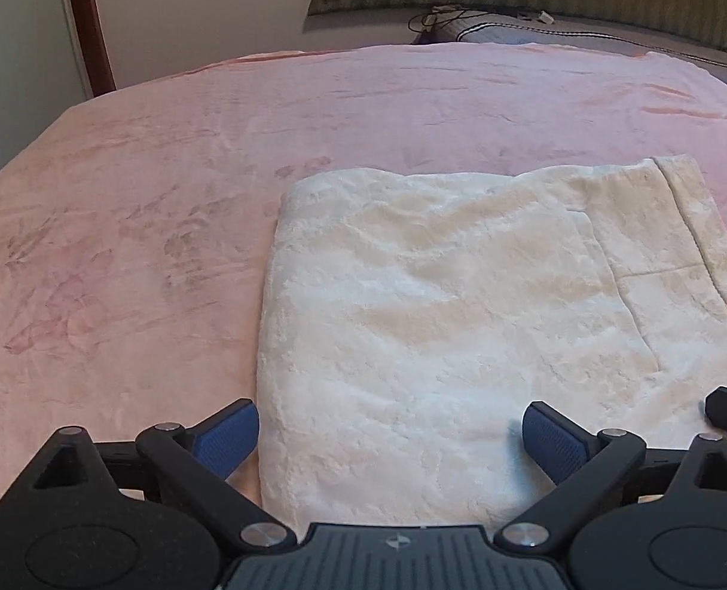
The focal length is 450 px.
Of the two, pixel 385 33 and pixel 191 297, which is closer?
pixel 191 297

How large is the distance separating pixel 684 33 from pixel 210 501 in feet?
6.755

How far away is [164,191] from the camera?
350 millimetres

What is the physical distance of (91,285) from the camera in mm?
269

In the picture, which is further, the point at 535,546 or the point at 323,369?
the point at 323,369

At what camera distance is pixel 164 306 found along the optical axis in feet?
0.815

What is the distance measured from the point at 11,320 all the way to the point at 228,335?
7.05 inches

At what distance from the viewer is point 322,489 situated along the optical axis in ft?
0.458

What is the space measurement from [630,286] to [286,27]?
1430mm

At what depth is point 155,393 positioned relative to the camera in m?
0.203

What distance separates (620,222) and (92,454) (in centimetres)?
26.1

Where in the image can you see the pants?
[449,306]

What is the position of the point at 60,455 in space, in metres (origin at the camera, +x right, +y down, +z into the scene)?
(-0.067, 0.034, 0.079)

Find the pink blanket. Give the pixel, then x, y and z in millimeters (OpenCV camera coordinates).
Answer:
(134, 170), at (-223, -121, 387)

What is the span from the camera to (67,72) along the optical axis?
1116 millimetres

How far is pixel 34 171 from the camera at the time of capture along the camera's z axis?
1.366ft

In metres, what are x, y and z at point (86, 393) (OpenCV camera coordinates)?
(-0.148, 0.050, 0.205)

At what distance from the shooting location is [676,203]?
22.3 cm

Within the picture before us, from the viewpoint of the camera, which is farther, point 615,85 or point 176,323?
point 615,85
